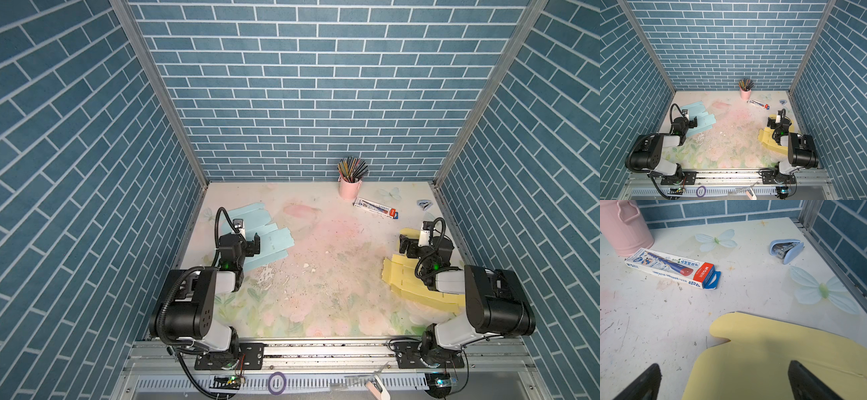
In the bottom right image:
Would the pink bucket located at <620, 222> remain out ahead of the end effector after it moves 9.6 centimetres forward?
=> Yes
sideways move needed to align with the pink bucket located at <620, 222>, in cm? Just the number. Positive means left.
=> 19.9
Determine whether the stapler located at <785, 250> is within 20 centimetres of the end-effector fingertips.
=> No
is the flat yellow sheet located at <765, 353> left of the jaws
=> No
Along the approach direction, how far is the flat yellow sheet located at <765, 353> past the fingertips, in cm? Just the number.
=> 4.9
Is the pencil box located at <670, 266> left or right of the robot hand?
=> left
